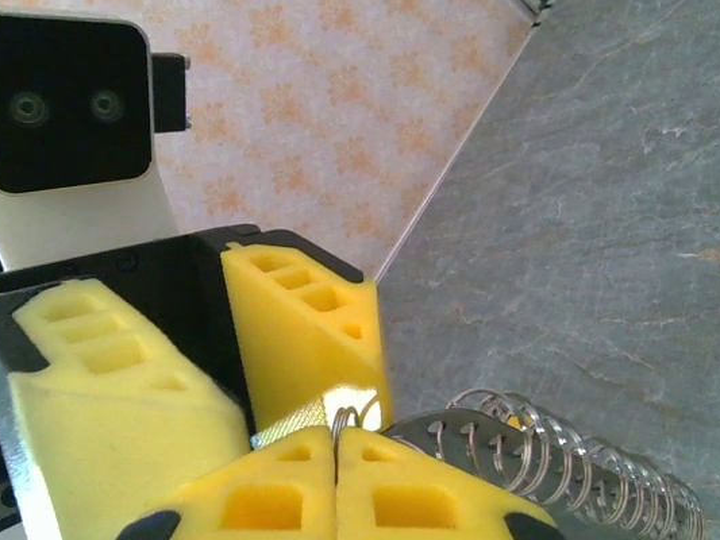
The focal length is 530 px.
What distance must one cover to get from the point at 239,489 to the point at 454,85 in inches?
30.21

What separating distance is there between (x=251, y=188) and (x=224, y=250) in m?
0.586

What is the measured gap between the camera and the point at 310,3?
26.20 inches

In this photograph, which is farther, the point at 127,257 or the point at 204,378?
the point at 127,257

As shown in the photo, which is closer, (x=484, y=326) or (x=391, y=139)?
(x=484, y=326)

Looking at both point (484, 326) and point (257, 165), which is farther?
point (257, 165)

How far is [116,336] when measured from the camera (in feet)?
0.321

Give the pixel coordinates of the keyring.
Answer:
[545,461]

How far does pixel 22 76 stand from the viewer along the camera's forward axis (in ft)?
0.402

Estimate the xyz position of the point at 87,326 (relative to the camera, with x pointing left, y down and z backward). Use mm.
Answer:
(53, 11, -101)

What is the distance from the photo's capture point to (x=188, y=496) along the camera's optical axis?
6.8 centimetres

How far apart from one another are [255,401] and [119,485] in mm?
56

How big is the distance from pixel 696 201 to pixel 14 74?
411mm

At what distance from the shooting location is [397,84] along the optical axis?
734 mm

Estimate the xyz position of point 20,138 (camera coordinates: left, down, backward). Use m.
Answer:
(0.084, -0.033, -0.126)

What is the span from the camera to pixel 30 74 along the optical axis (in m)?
0.123

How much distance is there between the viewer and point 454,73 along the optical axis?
756 mm

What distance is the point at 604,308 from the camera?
0.397 m
